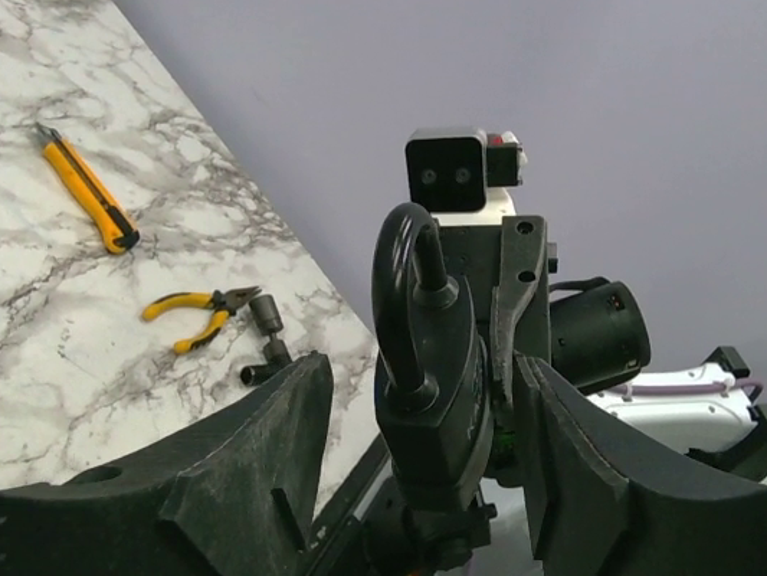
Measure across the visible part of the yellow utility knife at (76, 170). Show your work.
Real size ≈ 14.5 cm
Edges: (46, 126), (129, 248)
Size in pixels = √((129 − 46)² + (248 − 126)²) = 148 px
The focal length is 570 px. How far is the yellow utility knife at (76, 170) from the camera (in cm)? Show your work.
Depth = focal length × real size / size in pixels = 570 × 14.5 / 148 = 55.8 cm
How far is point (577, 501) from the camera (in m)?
0.081
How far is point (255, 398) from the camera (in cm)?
11.1
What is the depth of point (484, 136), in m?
0.299
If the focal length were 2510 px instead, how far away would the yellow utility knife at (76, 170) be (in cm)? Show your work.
Depth = focal length × real size / size in pixels = 2510 × 14.5 / 148 = 245.9 cm
